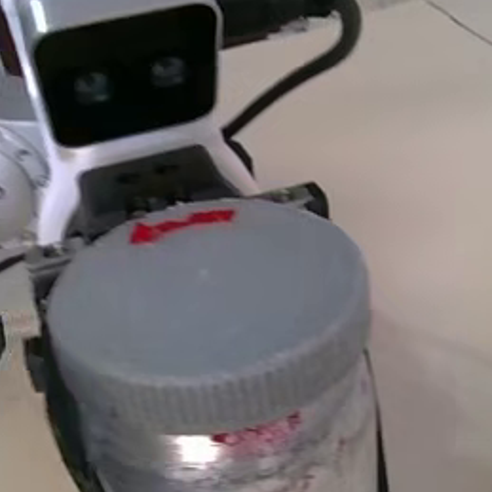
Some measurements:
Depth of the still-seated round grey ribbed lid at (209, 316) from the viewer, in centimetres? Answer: roughly 10.9 centimetres
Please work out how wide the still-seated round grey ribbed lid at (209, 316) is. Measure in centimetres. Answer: roughly 4.6 centimetres
